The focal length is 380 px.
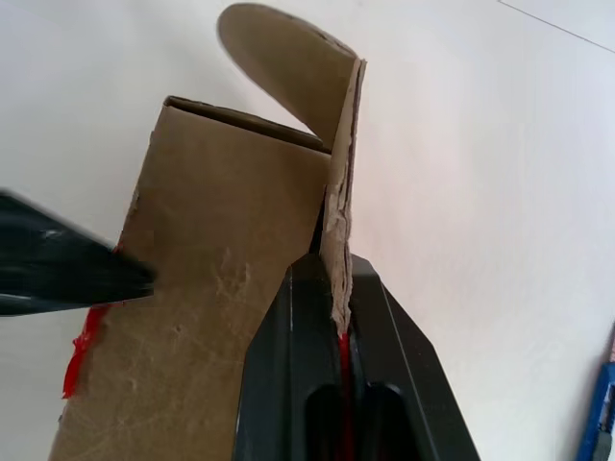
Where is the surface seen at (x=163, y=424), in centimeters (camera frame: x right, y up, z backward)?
(-3.6, -5.2, -9.8)

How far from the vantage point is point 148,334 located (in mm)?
99

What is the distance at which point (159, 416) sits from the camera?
0.098m

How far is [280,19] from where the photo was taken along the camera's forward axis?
3.56 inches

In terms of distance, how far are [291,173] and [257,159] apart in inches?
0.41

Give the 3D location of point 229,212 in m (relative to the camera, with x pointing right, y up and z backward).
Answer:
(-0.020, 0.004, -0.104)

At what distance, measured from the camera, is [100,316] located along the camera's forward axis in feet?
0.323

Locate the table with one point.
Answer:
(481, 144)

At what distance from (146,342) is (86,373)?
1.7 centimetres

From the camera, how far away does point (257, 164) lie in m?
0.105

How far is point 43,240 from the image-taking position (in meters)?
0.090

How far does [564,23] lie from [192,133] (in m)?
0.262

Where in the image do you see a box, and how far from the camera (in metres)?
(220, 288), 0.102 metres

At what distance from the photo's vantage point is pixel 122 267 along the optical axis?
0.325ft

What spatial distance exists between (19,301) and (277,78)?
0.084 meters

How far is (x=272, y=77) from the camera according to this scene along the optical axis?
104 millimetres
